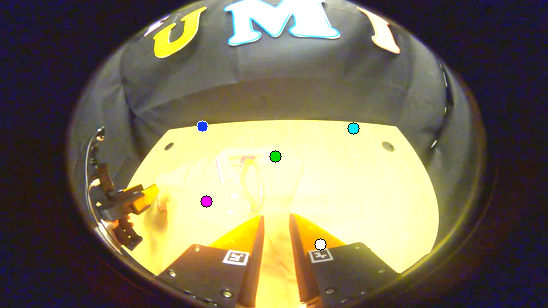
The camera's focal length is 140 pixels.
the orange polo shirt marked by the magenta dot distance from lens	28 cm
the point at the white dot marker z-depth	8 cm
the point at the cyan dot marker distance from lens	45 cm
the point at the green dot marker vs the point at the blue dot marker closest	The point at the green dot marker
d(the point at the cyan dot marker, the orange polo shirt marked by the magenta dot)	55 cm
